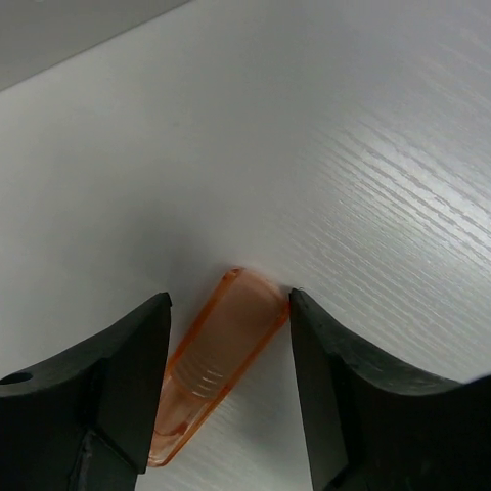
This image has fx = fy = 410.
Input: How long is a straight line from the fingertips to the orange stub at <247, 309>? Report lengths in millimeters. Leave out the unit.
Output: 8
